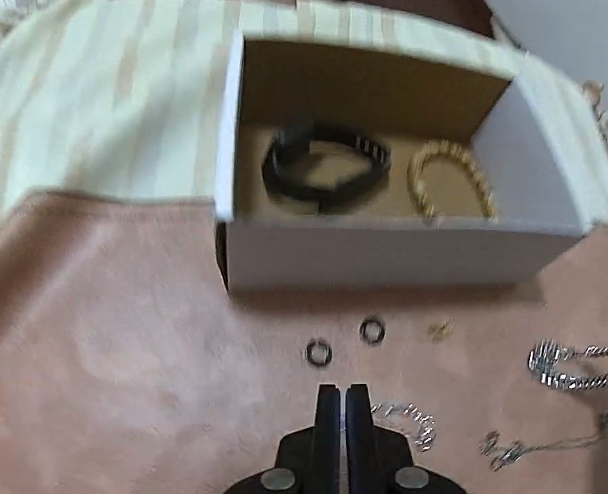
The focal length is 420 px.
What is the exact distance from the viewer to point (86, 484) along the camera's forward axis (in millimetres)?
151

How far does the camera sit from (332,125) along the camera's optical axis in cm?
26.6

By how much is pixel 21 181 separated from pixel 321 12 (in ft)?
0.909

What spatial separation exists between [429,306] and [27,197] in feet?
0.746

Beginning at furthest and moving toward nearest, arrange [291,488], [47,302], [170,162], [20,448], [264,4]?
[264,4], [170,162], [47,302], [20,448], [291,488]

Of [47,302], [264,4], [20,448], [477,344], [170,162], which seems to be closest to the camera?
[20,448]

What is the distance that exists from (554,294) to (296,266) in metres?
0.179

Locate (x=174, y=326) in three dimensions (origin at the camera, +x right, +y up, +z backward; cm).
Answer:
(-6.4, -3.8, -19.5)

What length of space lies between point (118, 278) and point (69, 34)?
0.246m

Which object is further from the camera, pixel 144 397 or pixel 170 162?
pixel 170 162

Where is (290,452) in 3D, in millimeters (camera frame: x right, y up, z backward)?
(-4, -47, -87)

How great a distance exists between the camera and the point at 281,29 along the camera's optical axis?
0.304 m

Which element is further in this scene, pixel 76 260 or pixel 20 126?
pixel 20 126

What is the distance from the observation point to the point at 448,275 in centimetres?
21.2

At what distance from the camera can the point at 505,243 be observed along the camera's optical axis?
179mm

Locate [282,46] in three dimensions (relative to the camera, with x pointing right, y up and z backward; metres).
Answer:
(-0.013, 0.110, -0.209)

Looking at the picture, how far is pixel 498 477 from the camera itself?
18.0cm

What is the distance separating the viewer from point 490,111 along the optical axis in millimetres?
257

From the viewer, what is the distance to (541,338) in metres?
0.223

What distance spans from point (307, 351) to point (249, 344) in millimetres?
29

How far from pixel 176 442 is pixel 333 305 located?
0.105 m

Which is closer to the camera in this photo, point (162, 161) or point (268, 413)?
point (268, 413)

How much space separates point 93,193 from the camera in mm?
210
